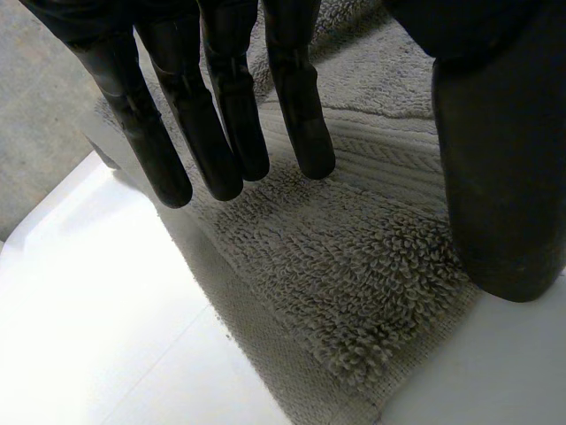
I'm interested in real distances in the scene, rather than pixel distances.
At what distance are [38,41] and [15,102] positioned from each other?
0.314ft

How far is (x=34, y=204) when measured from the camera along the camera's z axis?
22.20 inches

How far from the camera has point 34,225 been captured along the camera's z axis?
48.6 centimetres

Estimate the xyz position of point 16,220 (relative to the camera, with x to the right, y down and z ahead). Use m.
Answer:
(-0.435, 0.009, 0.559)

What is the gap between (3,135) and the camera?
1.695ft

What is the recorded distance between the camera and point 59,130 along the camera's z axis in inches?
21.69

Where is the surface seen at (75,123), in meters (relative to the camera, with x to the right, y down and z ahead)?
(-0.338, -0.149, 0.559)

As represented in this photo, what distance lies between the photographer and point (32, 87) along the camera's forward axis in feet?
1.693

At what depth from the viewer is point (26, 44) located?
1.633 feet

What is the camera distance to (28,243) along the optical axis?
43.4 centimetres

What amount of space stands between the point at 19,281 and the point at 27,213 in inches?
9.92

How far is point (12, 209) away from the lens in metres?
0.553

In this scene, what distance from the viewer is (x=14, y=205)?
552 millimetres

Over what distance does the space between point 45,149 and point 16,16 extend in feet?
0.607

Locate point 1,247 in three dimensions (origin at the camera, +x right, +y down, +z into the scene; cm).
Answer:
(-42.1, 4.8, 51.3)
